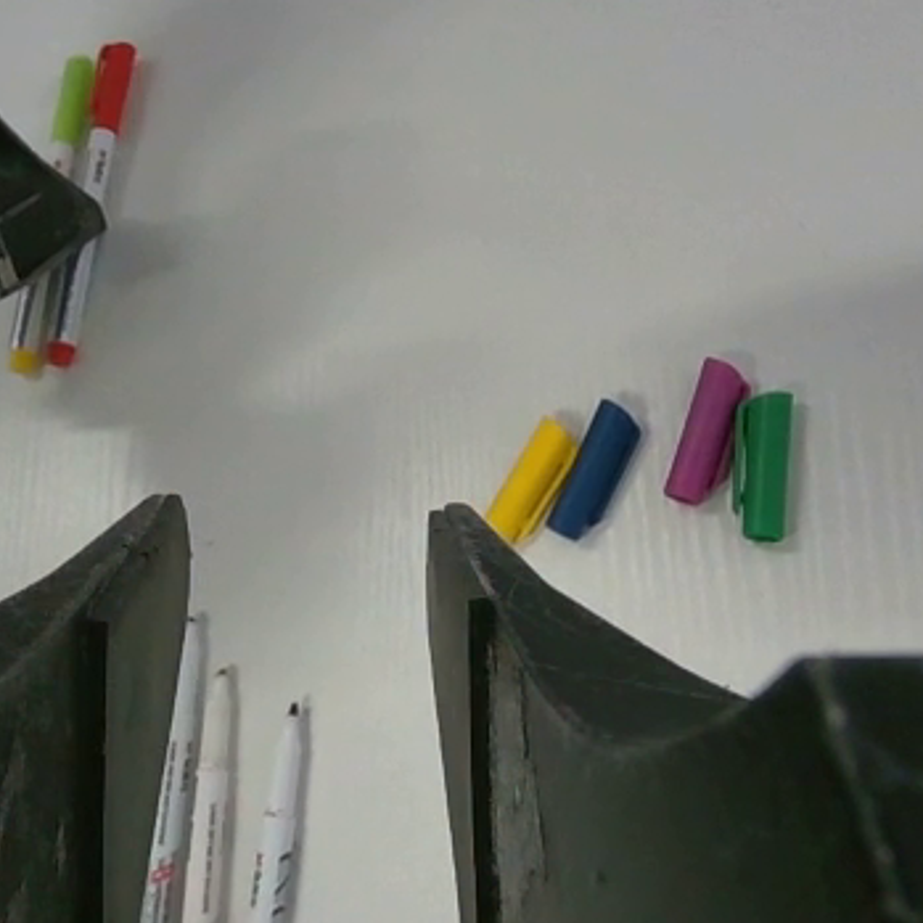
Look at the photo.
Imagine walking toward the camera from a point far beyond both objects along its line of sight. Which would you reach second, the light green cap @ (78, 72) or the blue pen cap @ (612, 437)? -> the blue pen cap
If the blue pen cap @ (612, 437) and the light green cap @ (78, 72) were towed in a line straight toward the camera, would the light green cap @ (78, 72) be in front? -> no
Suppose the image is a map with north at the bottom. Is the light green cap @ (78, 72) north of the blue pen cap @ (612, 437)? -> no
To drag the blue pen cap @ (612, 437) toward the centre of the photo, which way should it be pulled, right or left? -> left
Dragging a cursor across the photo from the right edge to the left edge, which would it pass first, the blue pen cap @ (612, 437) or the light green cap @ (78, 72)? -> the blue pen cap
